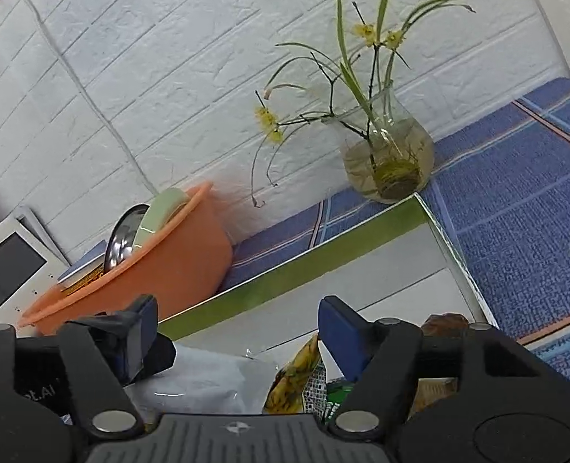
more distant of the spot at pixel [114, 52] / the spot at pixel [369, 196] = The spot at pixel [114, 52]
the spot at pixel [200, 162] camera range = 0.62 m
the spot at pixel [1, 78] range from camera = 0.60 m
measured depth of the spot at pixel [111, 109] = 0.60 m
